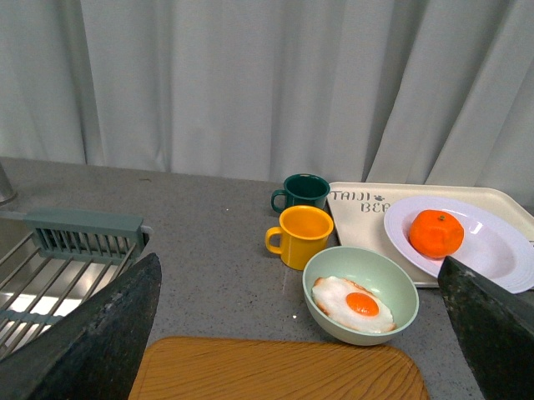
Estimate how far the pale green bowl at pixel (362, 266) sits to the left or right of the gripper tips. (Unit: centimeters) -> right: 11.8 cm
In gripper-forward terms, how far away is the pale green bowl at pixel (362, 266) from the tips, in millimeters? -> 264 mm
